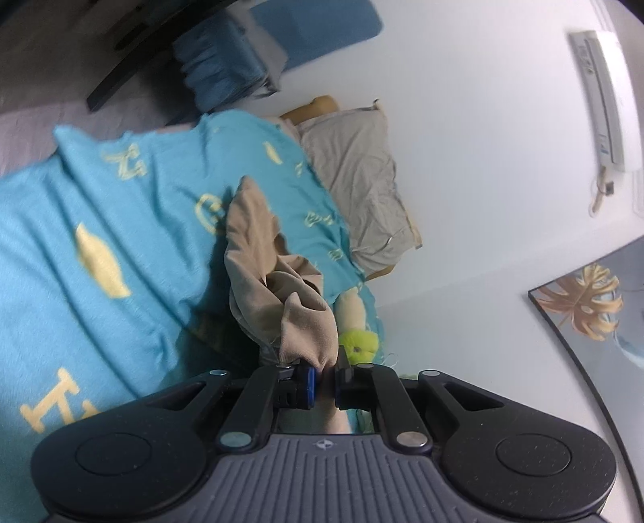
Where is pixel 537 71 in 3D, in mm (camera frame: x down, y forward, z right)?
(-1036, 918, 1051)

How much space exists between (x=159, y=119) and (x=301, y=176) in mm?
611

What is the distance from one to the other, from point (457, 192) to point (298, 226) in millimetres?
991

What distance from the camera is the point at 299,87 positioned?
109.1cm

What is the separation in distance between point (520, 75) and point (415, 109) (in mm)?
617

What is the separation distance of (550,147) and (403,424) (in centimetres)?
172.4

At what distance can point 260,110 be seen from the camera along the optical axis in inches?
44.78

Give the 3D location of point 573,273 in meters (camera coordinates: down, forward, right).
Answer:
(-0.036, 1.129, 1.251)

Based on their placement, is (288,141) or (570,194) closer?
(288,141)

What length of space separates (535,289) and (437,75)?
109.8 centimetres

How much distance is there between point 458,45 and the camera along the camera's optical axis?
933 millimetres

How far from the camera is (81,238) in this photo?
0.517ft

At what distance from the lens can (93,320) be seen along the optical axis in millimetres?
152

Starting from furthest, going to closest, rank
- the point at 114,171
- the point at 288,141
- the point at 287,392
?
the point at 288,141, the point at 114,171, the point at 287,392

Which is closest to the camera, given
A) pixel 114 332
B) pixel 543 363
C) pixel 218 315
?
pixel 114 332

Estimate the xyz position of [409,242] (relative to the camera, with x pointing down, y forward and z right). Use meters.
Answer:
(-0.169, 1.307, 0.379)

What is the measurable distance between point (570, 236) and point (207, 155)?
1910 millimetres

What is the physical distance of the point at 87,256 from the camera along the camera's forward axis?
0.526 ft

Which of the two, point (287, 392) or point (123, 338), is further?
point (123, 338)

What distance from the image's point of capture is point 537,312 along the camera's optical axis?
1116 millimetres

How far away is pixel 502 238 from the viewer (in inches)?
55.05

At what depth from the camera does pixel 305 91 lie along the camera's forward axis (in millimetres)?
1100

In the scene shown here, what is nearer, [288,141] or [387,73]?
[288,141]
